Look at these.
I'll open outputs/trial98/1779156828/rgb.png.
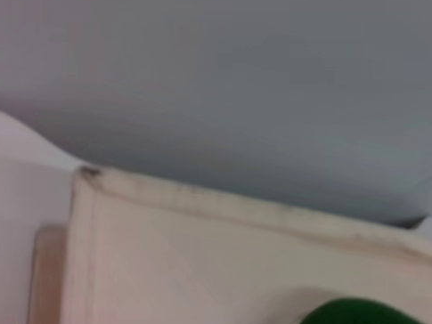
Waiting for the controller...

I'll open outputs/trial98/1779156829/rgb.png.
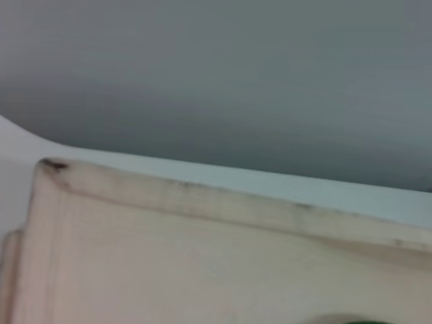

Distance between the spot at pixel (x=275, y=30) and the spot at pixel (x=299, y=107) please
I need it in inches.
That's roughly 2.6 in.

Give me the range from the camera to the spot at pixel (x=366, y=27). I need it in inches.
Somewhere near 10.4 in.

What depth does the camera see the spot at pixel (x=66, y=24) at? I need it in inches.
About 10.0 in from the camera.

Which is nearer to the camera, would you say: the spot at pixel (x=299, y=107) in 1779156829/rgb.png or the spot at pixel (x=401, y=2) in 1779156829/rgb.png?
The spot at pixel (x=401, y=2) in 1779156829/rgb.png is closest.

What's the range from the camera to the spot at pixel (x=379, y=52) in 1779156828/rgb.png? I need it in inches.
I'd estimate 12.0 in.

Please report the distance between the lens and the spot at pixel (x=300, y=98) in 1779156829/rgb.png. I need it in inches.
I'd estimate 12.3 in.

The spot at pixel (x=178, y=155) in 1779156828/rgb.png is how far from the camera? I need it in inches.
The camera is 15.1 in from the spot at pixel (x=178, y=155) in 1779156828/rgb.png.

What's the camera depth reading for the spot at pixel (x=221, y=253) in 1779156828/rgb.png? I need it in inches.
I'd estimate 10.0 in.

